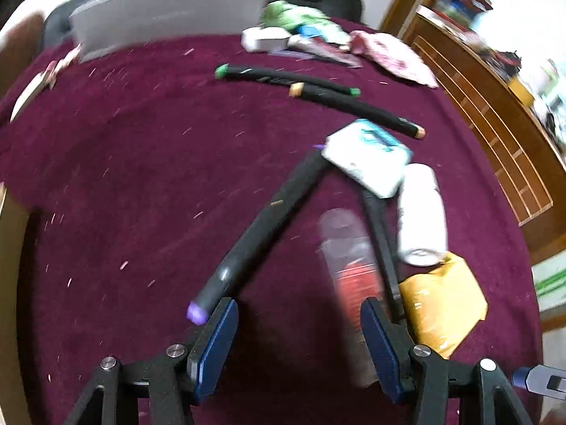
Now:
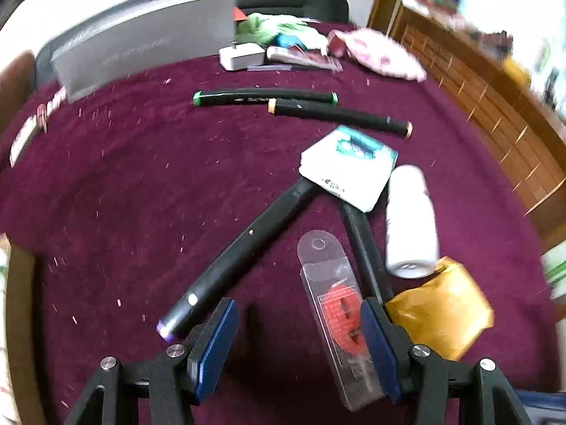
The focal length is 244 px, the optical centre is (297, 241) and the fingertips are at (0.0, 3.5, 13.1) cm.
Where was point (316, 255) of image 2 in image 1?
[338, 232]
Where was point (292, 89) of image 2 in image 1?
[313, 77]
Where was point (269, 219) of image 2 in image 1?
[292, 195]
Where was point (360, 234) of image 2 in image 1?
[376, 219]
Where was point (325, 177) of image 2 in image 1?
[351, 160]
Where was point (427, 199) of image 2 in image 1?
[438, 195]
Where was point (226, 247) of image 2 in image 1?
[252, 220]
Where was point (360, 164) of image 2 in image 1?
[380, 154]
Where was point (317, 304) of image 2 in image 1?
[335, 280]
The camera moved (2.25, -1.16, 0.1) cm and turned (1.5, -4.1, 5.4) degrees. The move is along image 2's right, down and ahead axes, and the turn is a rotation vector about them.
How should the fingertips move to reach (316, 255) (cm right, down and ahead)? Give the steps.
In image 1: (338, 232)
Lens distortion: small
With the camera's turn undone = (338, 232) rotated by (-1.5, 4.1, -5.4) degrees = (355, 234)
Disparity in x = 355 − 316 = 39 px
Pixels from centre = 355 − 297 = 58 px
Depth = (focal length × move right − pixels from centre × move ahead) ÷ disparity = (244 × 2.25 − 58 × 0.1) ÷ 39 = (549 − 5.8) ÷ 39 = 543.2 ÷ 39 = 13.9 cm
Right of the camera = (x − centre x) × depth ÷ focal length = (316 − 297) × 13.9 ÷ 244 = 1.1 cm
Down from the camera = (y − centre y) × depth ÷ focal length = (255 − 241) × 13.9 ÷ 244 = 0.8 cm
Offset = (right, down, depth) − fingertips = (1.1, 0.8, 13.9) − (0.0, 3.5, 13.1) = (1.1, -2.7, 0.8) cm
Is that point where the fingertips would close? no
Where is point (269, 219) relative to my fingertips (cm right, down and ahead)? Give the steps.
In image 1: (292, 195)
Lens distortion: small
With the camera's turn undone = (292, 195) rotated by (-1.5, 4.1, -5.4) degrees = (305, 201)
Disparity in x = 305 − 269 = 36 px
Pixels from centre = 305 − 297 = 8 px
Depth = (focal length × move right − pixels from centre × move ahead) ÷ disparity = (244 × 2.25 − 8 × 0.1) ÷ 36 = (549 − 0.8) ÷ 36 = 548.2 ÷ 36 = 15.2 cm
Right of the camera = (x − centre x) × depth ÷ focal length = (269 − 297) × 15.2 ÷ 244 = -1.7 cm
Down from the camera = (y − centre y) × depth ÷ focal length = (219 − 241) × 15.2 ÷ 244 = -1.4 cm
Offset = (right, down, depth) − fingertips = (-1.7, -1.4, 15.2) − (0.0, 3.5, 13.1) = (-1.7, -4.9, 2.1) cm
Is that point where the fingertips would close? no
